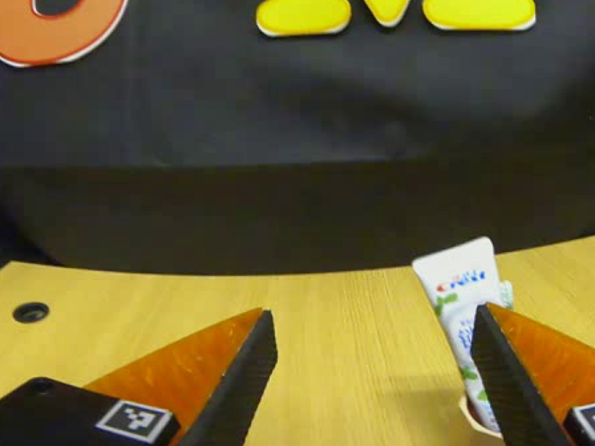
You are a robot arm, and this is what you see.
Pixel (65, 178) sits 51.4 cm from the camera.
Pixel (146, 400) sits 9.9 cm from the camera.
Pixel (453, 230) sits 53.5 cm from the camera.
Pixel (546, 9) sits 38.7 cm from the camera.
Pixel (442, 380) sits 34.1 cm from the camera.
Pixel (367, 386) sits 35.7 cm from the camera.
